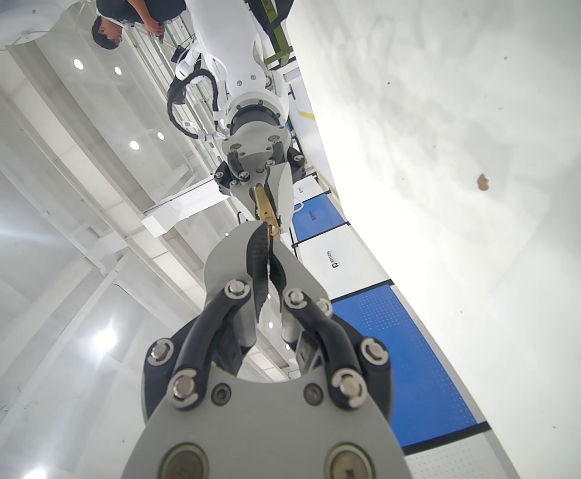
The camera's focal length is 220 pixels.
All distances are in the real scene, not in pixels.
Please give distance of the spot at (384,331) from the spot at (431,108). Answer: About 244.8 centimeters
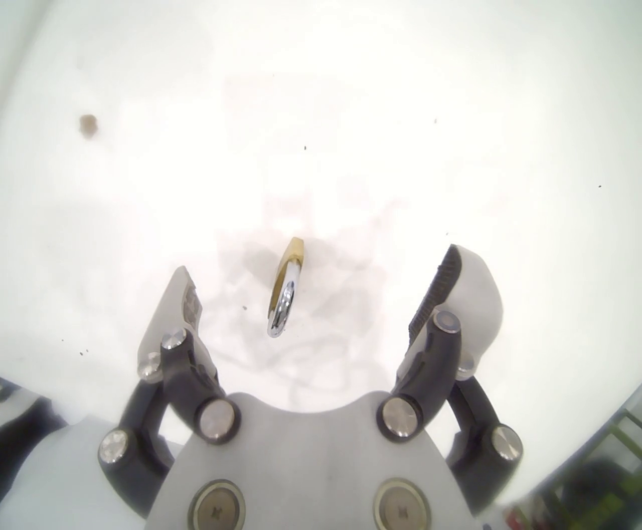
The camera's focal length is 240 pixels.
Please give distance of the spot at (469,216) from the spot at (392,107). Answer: About 8.8 centimeters
